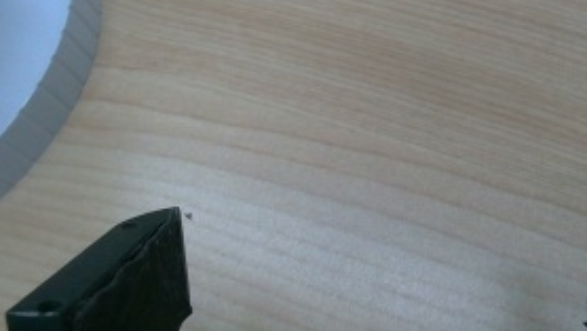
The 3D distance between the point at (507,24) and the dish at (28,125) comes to 6.1 in.
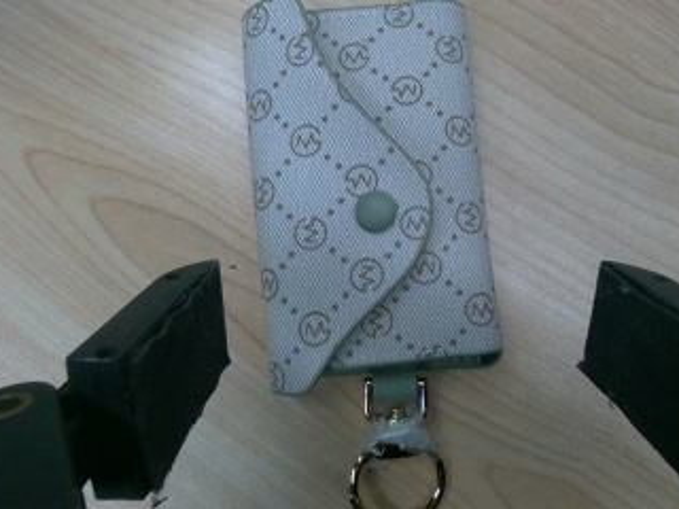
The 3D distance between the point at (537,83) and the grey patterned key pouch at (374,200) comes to 2.8 in.
